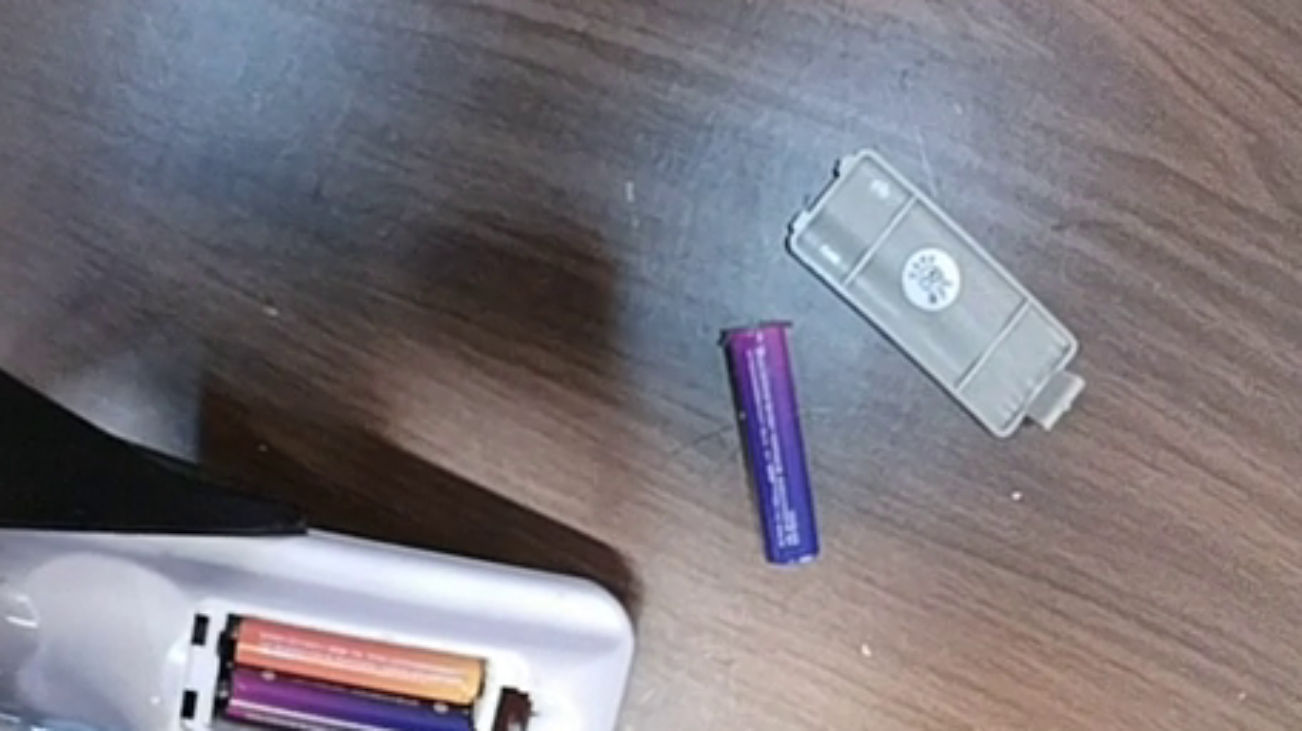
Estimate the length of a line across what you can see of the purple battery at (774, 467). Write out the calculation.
True span ~ 4.3 cm
Opposite edges: (753, 325), (789, 562)
Span in the image = sqrt((789 - 753)**2 + (562 - 325)**2) = 240 px
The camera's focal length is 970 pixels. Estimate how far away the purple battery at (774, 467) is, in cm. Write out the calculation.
Depth = focal length * true span / span in the image = 970 * 4.3 / 240 = 17.4 cm
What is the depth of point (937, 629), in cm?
17.5
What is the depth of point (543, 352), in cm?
18.0
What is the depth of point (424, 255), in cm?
18.1
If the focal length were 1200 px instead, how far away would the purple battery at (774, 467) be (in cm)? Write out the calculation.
Depth = focal length * true span / span in the image = 1200 * 4.3 / 240 = 21.5 cm
